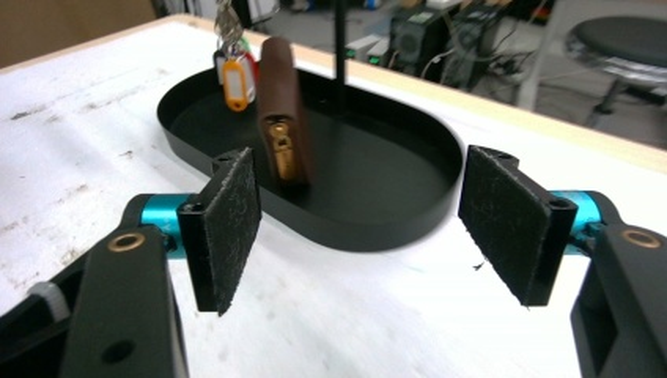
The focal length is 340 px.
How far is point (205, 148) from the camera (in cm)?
32.0
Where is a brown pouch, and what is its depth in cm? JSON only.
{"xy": [283, 126], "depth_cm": 21.3}
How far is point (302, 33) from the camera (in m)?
2.346
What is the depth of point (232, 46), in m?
0.317
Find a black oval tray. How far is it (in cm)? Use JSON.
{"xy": [373, 202], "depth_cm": 26.3}
